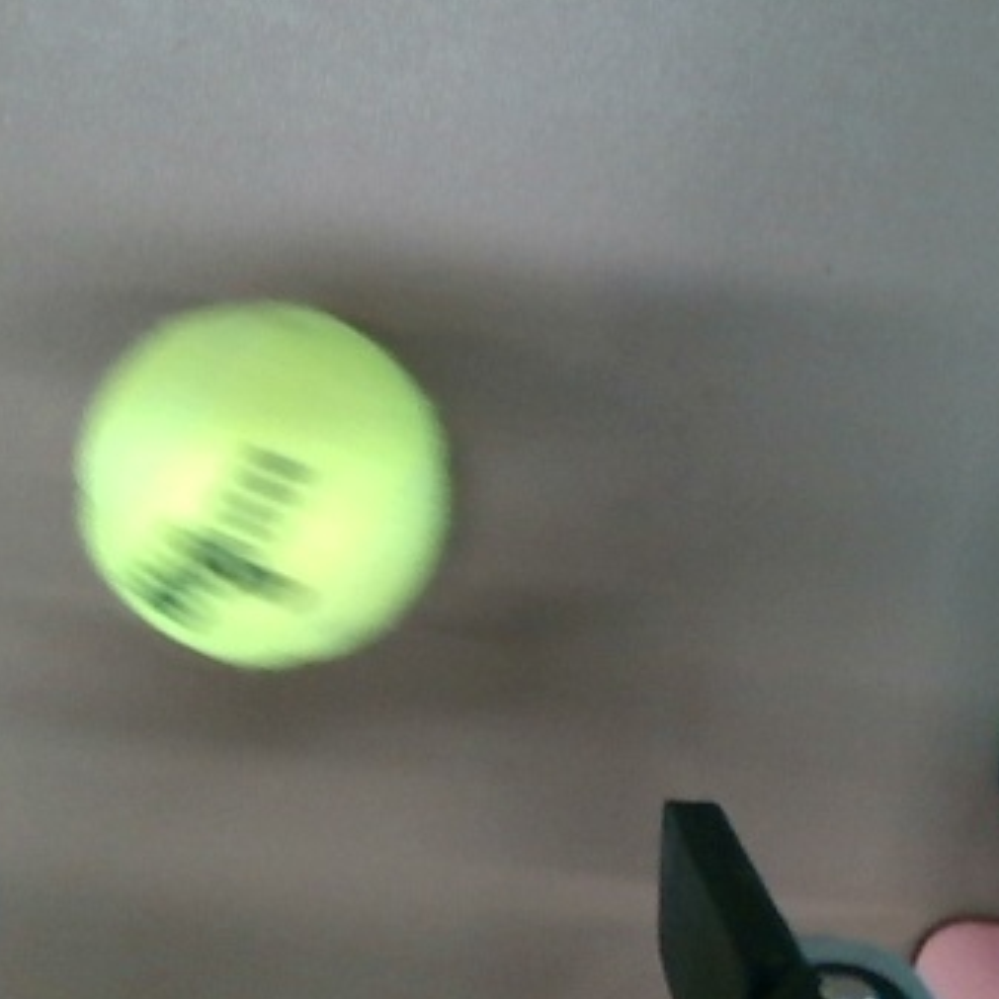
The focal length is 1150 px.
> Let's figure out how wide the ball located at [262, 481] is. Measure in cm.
It's about 6.5 cm across.
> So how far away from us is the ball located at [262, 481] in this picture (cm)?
Somewhere near 18.2 cm.
